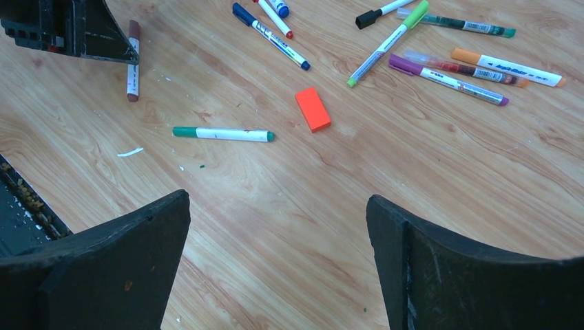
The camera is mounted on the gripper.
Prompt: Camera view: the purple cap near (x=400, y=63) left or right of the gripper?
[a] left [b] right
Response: b

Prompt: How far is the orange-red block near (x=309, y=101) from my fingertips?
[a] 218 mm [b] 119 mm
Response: a

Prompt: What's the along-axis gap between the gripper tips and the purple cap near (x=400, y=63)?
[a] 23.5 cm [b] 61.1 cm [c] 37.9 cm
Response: a

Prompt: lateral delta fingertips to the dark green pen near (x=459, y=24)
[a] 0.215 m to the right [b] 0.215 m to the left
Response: a

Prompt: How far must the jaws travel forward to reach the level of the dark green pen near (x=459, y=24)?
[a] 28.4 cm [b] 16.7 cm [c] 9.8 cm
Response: a

